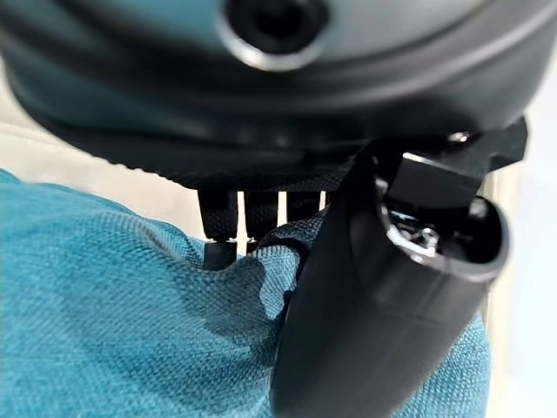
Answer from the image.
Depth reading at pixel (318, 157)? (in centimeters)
6.8 centimetres
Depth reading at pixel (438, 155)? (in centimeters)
6.1 centimetres
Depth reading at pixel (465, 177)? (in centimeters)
6.1 centimetres
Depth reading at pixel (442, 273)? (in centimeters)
5.4 centimetres
